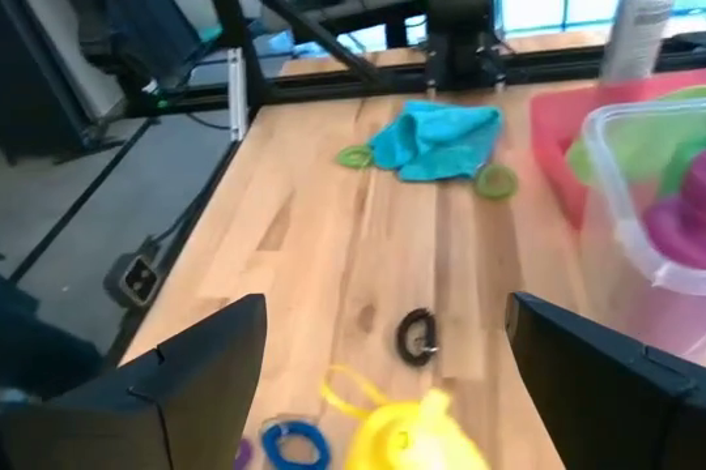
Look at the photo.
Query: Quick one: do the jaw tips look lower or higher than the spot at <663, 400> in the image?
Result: Higher
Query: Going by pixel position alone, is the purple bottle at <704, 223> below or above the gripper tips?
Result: Above
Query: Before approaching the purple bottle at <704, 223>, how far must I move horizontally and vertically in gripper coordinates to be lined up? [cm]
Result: right 19.2, down 2.3
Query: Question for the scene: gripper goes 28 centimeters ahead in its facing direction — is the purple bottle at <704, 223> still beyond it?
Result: No
